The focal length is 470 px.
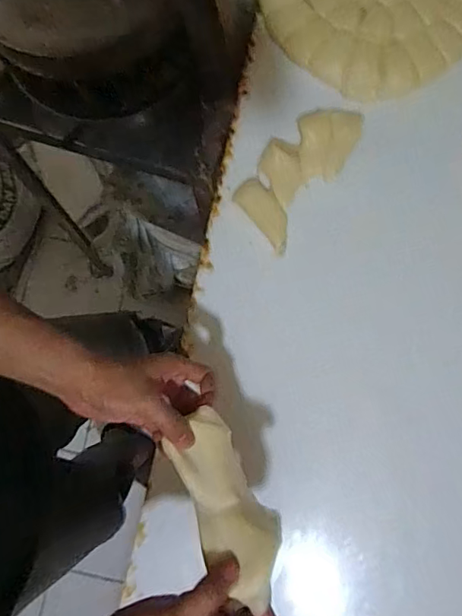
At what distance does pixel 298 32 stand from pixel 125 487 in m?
0.905

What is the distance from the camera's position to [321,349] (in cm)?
63.7

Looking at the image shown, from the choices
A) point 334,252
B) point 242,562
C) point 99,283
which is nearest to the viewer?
point 242,562

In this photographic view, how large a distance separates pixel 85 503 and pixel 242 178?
1.978ft

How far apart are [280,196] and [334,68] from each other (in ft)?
0.667

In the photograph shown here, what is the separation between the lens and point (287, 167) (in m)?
0.632

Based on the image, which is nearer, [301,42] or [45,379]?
[45,379]

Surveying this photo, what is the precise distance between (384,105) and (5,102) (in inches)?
23.81

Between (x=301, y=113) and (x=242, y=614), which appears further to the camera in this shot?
(x=301, y=113)

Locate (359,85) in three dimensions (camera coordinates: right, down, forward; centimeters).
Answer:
(18.4, -31.7, 63.3)

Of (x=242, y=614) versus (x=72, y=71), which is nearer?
(x=242, y=614)

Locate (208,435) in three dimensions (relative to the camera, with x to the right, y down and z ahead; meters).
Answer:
(-0.017, 0.119, 0.466)

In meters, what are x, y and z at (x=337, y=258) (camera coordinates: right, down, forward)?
(0.144, -0.068, 0.610)

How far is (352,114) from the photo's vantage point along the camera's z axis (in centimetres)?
62.6

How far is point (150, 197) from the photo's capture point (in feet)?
3.777

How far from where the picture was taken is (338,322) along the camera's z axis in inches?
24.76

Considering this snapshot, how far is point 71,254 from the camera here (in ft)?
4.808

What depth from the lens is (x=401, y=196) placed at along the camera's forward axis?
0.595 m

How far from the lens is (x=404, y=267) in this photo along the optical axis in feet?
1.961

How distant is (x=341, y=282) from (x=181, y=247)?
0.878 metres

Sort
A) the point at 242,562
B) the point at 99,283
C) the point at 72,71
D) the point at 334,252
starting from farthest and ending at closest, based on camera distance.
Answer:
1. the point at 99,283
2. the point at 72,71
3. the point at 334,252
4. the point at 242,562

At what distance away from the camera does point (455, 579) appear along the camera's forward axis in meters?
0.573

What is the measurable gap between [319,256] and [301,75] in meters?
0.266
